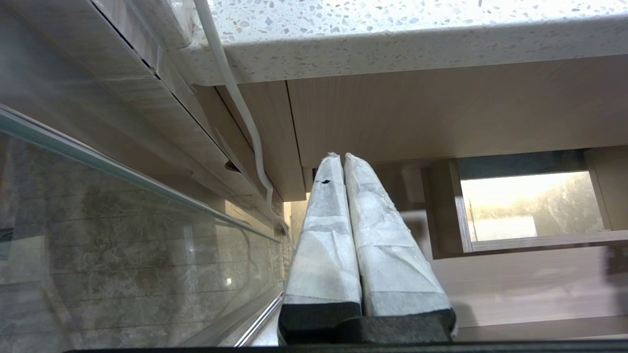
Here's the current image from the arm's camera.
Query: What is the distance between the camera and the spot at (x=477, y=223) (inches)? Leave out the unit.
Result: 28.7
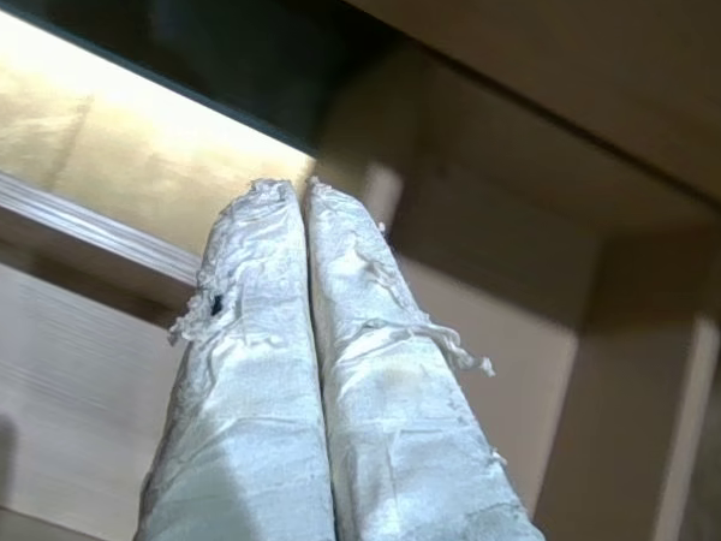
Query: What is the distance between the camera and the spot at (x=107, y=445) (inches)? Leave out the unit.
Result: 19.3
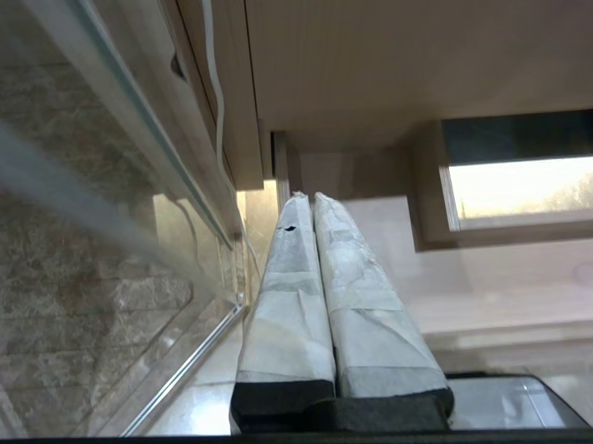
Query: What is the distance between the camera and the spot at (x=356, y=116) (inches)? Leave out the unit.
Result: 23.1
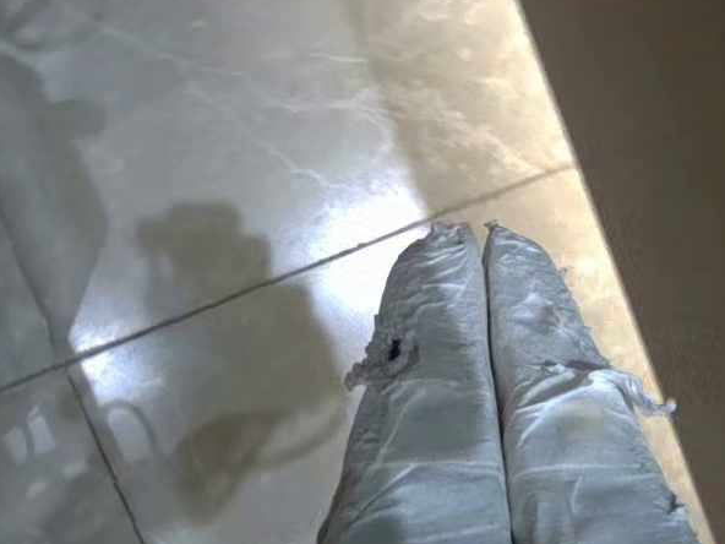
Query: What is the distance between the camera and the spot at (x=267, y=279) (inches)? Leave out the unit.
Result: 26.4
